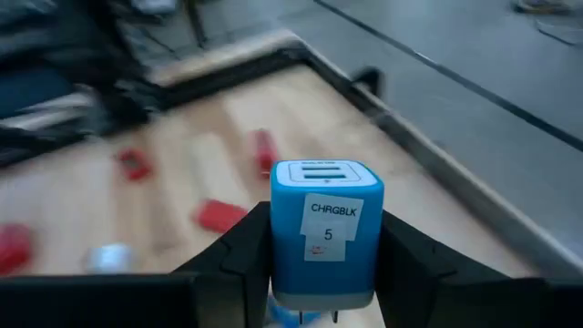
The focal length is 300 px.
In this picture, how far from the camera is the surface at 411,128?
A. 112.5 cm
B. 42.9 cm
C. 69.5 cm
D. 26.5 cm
B. 42.9 cm
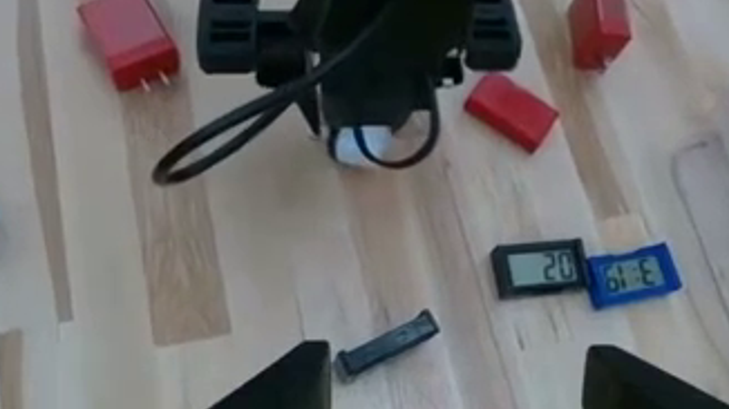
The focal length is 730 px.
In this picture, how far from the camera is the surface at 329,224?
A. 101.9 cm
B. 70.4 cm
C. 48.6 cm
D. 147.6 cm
C. 48.6 cm
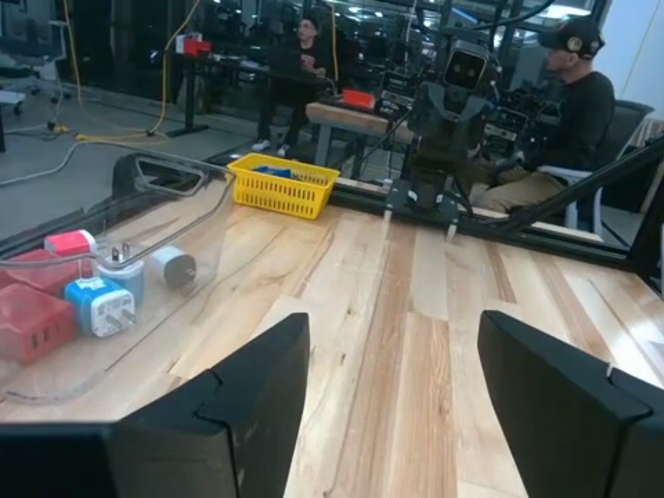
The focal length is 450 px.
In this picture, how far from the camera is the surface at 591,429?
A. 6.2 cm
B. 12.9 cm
A. 6.2 cm
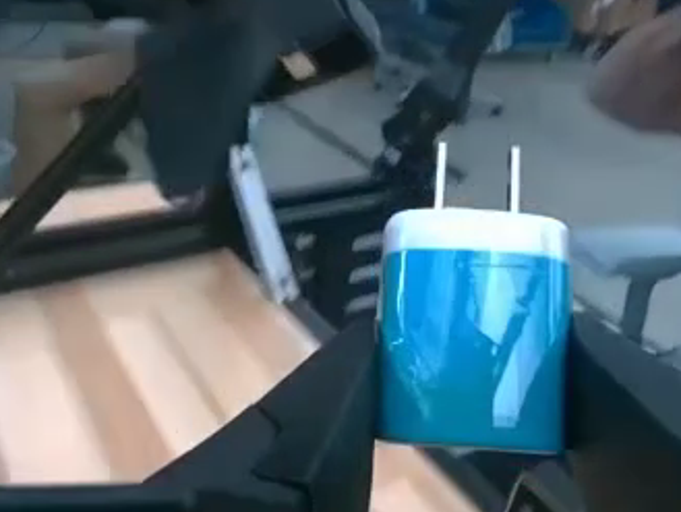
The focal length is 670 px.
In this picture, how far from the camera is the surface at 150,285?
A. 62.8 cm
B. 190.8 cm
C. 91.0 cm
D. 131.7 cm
A. 62.8 cm
